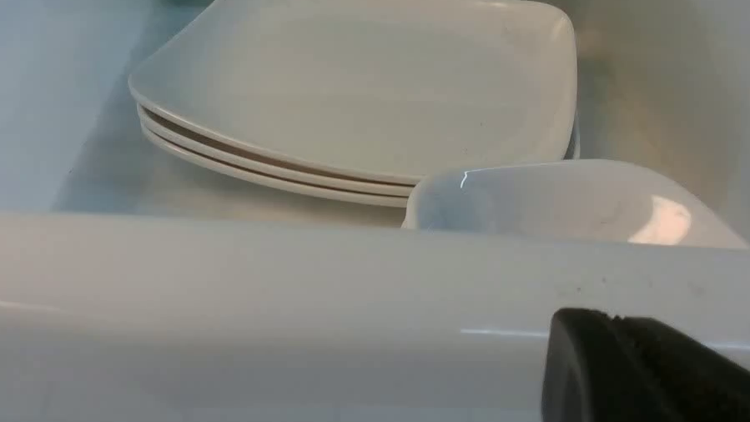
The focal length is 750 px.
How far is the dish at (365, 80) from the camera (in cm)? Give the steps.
Physical size ≈ 22.5 cm
Edge pixels: (163, 46), (574, 110)
Size in the image = √((574 - 163)² + (110 - 46)²) = 416 px
Distance = focal length × physical size / size in the image = 750 × 22.5 / 416 = 40.6 cm
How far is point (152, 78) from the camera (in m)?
0.386
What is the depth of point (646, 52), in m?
0.437
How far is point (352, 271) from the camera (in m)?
0.122
